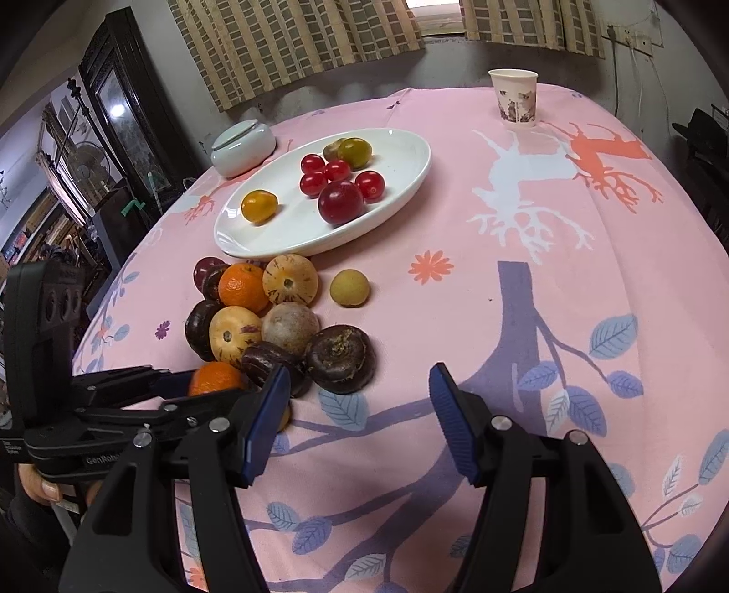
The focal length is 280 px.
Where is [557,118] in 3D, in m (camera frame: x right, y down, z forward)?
(0.304, -0.277, 0.286)

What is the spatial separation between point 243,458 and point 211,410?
7.8 cm

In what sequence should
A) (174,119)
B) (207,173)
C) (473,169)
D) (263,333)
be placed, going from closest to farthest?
(263,333) → (473,169) → (207,173) → (174,119)

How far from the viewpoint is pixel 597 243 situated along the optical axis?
0.516 feet

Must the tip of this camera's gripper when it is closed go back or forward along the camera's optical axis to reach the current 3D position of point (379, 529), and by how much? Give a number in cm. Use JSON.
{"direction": "back", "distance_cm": 2.1}

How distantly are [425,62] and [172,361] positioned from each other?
1.10 m

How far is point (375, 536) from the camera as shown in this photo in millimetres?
106

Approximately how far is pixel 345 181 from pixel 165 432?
22.6 centimetres

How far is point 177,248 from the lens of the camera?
366 mm

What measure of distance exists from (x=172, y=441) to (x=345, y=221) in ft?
0.69

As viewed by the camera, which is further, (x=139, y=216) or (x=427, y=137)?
(x=139, y=216)

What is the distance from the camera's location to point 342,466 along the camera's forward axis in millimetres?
135

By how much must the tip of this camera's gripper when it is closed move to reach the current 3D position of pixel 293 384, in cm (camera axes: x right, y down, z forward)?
(-4.0, 1.3, 2.4)

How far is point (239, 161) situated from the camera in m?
0.45

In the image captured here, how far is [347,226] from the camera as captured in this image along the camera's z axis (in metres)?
0.20

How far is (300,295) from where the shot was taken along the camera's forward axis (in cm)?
20.0

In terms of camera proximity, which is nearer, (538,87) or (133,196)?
(538,87)

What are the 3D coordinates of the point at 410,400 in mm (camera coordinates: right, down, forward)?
(28, 58, 149)

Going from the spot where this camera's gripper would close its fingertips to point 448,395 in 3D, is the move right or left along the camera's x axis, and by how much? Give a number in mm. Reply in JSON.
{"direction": "right", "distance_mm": 31}

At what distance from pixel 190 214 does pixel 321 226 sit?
33.9 centimetres

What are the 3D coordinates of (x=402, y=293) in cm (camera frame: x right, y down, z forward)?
(2.9, -0.3, 19.5)

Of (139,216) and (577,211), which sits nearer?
(577,211)

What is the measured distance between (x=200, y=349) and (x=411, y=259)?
18.0 centimetres

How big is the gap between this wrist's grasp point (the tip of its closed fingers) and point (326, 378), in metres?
0.03

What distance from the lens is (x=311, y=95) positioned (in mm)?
923

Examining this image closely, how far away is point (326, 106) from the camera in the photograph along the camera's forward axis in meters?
0.96

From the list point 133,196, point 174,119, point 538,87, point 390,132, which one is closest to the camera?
point 390,132
